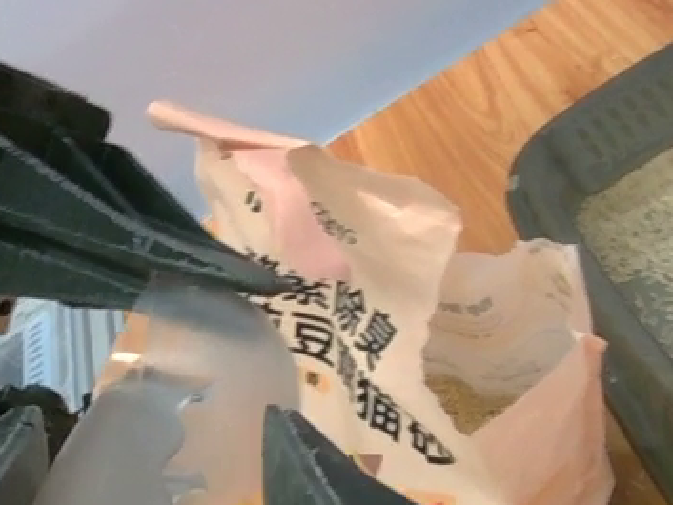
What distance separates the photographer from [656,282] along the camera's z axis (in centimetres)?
55.3

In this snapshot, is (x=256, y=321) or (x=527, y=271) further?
(x=527, y=271)

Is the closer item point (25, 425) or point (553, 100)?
point (25, 425)

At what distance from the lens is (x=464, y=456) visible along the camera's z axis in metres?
0.341

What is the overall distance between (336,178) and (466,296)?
0.100 meters

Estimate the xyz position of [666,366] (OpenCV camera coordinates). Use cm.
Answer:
(14.7, 5.4, 41.2)

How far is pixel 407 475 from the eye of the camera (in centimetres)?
37.3

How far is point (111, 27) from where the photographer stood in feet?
2.326

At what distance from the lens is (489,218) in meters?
0.647

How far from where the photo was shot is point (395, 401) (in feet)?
1.182

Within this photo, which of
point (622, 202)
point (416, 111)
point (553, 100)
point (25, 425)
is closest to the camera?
point (25, 425)

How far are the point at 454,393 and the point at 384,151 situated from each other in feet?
1.295

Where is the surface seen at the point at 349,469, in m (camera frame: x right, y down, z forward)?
(0.002, 0.029, 0.110)

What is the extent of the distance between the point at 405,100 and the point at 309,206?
42.9cm

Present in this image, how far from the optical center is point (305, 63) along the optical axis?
2.589ft

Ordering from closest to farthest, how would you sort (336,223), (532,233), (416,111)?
(336,223) < (532,233) < (416,111)

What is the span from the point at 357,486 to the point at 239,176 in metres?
0.288

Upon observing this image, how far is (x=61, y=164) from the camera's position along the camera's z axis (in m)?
0.217

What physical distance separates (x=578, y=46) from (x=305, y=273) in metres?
0.399

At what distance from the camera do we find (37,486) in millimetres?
128

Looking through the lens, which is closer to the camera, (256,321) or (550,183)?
(256,321)

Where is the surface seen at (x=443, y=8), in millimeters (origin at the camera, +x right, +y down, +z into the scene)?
(89, -217, 793)

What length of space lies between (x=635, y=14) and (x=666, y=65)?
0.162 meters
